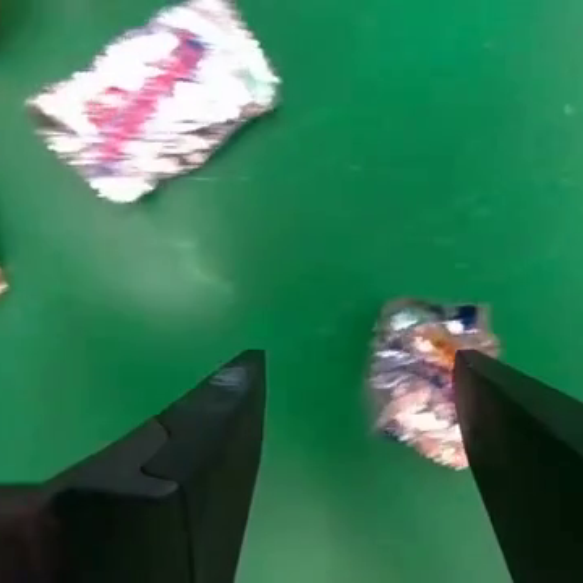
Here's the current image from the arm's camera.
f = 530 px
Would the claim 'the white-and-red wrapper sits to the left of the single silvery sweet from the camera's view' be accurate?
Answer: Yes
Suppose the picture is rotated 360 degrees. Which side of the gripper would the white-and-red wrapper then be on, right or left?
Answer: Left
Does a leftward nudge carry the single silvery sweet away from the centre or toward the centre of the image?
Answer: Toward the centre
